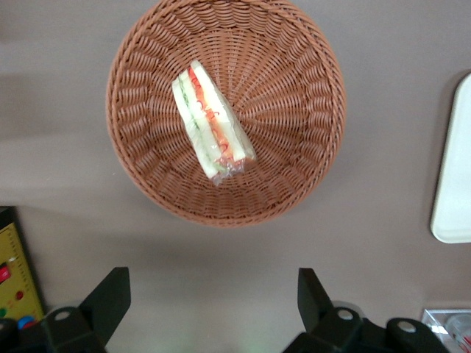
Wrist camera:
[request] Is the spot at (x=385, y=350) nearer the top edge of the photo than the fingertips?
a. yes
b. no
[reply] b.
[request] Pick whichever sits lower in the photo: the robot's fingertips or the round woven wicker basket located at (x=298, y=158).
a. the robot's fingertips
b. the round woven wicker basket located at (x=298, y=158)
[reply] a.
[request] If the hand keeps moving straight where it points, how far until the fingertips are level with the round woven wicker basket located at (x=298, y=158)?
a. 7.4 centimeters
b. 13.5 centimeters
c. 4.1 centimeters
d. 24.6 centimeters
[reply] d.
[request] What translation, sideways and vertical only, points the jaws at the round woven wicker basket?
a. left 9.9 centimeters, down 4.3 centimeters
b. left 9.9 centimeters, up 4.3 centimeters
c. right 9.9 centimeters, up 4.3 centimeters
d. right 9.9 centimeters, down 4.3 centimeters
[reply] c.
